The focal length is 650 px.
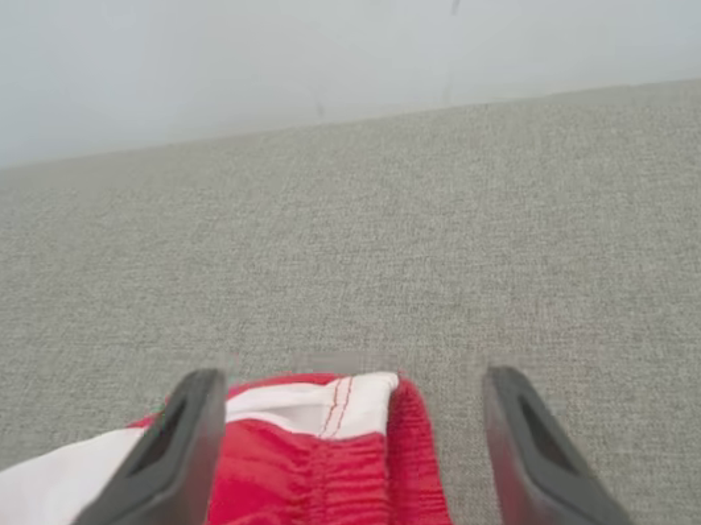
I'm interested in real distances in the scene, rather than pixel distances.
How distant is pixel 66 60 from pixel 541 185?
42.0 centimetres

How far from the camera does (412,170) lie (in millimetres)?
287

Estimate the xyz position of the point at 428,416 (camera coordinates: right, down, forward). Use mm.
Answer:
(22, 44, 181)

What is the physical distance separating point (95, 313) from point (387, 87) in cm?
30.6

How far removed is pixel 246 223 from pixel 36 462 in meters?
0.13

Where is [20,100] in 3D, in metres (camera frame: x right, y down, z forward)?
(-0.275, -0.134, 0.559)

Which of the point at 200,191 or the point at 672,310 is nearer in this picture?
the point at 672,310

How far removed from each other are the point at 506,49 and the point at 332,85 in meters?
0.13

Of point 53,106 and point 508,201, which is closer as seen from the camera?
point 508,201

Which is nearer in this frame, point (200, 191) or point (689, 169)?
point (689, 169)

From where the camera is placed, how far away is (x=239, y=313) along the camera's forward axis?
0.23 metres

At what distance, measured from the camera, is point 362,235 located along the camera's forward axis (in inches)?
10.02

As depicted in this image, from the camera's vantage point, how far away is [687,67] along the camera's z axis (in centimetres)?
43.6

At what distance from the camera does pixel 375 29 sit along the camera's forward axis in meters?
0.46

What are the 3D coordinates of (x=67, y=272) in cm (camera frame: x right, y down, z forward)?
(-12.1, 0.5, 28.2)

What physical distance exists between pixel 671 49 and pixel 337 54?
22.6 centimetres

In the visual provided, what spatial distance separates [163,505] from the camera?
7.7cm

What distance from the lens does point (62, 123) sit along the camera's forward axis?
0.56 m

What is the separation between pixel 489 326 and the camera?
0.20m

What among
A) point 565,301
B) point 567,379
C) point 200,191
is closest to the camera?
point 567,379

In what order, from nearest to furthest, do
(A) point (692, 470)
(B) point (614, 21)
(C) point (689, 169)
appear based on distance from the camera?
(A) point (692, 470), (C) point (689, 169), (B) point (614, 21)

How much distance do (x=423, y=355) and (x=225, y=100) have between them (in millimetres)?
378

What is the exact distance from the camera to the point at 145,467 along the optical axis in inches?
3.27
